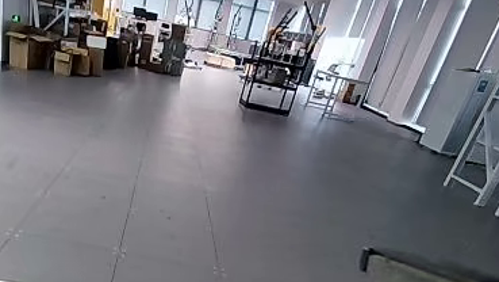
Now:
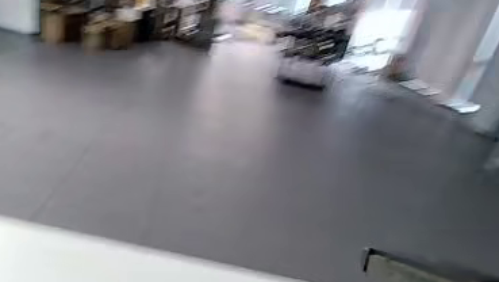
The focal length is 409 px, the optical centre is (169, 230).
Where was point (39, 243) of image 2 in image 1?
out of view
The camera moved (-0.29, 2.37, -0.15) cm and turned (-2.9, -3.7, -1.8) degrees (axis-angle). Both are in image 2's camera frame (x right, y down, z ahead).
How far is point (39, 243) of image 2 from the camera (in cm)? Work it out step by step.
Match in image 1: out of view, so can't triangulate
Estimated depth ~ 41.3 cm
